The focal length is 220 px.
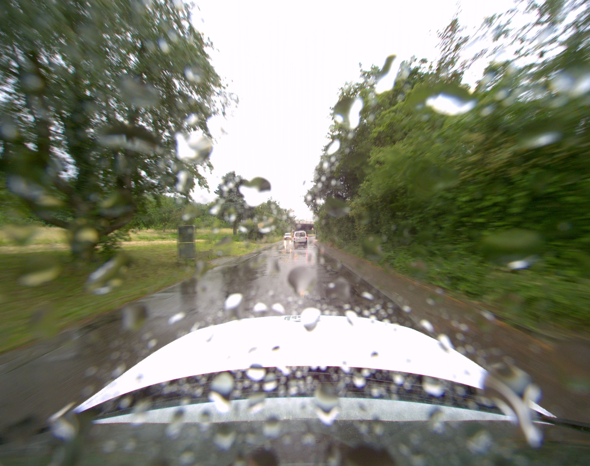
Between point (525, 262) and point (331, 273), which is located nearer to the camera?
point (525, 262)

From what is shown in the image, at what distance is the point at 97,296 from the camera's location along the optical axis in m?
5.90

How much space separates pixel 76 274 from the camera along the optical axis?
21.9 feet

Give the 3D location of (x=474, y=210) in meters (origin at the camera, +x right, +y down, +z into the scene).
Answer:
(3.80, -0.46, 4.79)

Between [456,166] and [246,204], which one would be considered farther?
[246,204]

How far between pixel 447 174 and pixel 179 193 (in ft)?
34.0

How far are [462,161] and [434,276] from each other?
2.62 metres

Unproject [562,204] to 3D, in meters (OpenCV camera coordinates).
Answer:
(4.20, -0.43, 3.52)

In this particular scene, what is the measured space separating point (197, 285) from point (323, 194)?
14703 mm

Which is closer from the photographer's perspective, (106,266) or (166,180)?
(106,266)

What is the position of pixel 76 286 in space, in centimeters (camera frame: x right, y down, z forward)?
(-614, 148, 608)

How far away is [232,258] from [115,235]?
308 inches

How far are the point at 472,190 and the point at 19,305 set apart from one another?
984 centimetres

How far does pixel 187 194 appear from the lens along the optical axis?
10120 mm

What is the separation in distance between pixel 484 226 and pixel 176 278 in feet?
30.7

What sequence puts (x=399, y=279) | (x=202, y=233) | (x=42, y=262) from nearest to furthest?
(x=399, y=279)
(x=42, y=262)
(x=202, y=233)

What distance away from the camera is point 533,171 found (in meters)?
3.61

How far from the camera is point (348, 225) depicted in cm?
1575

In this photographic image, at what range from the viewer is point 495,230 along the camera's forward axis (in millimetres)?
4220

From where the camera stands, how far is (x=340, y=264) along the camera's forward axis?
10308 mm

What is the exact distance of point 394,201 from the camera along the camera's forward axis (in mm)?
8667

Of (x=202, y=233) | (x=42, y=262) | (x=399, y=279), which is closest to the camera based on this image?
(x=399, y=279)

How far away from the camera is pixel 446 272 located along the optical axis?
5.16m
